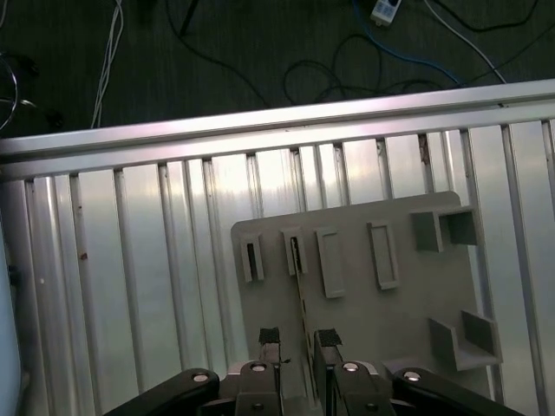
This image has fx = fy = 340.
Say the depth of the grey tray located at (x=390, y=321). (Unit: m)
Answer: 0.301
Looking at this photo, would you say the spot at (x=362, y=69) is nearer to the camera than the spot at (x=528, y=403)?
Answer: No.
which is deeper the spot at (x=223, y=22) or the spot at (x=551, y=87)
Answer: spot at (x=223, y=22)
